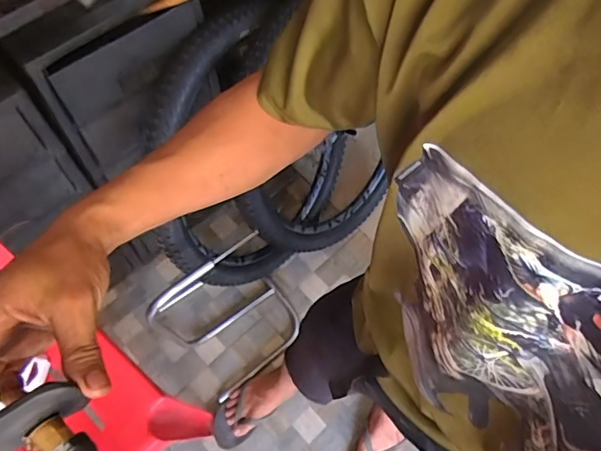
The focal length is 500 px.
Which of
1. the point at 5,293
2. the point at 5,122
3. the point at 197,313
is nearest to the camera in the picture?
the point at 5,293

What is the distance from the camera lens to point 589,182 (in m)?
0.205

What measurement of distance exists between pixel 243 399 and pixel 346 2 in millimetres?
1149

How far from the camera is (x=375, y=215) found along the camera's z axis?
1.594 metres

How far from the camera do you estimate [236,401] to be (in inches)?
51.13

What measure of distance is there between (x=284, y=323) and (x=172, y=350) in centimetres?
31.8

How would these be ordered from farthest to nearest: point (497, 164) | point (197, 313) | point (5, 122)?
point (197, 313)
point (5, 122)
point (497, 164)

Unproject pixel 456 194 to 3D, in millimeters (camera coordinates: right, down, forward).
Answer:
(86, -17, 274)

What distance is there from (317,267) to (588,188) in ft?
4.305

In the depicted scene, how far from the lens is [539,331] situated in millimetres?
287

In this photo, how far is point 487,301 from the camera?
29.6 cm

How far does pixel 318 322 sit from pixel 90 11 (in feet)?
2.162

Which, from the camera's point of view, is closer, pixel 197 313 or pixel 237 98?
pixel 237 98

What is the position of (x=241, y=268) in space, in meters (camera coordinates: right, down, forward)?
(-0.154, 0.112, 1.316)

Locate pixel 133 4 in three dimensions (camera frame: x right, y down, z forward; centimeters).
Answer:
(-30.6, -40.4, 91.2)

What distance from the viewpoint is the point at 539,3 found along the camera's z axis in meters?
0.200

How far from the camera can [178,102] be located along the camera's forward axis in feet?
3.155

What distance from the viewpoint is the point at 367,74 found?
1.073 feet

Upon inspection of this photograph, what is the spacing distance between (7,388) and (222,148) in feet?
0.777

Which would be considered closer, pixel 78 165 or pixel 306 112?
pixel 306 112

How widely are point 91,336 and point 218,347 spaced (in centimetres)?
109.9

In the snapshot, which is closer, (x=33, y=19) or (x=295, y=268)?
(x=33, y=19)

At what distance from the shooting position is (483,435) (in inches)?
17.15
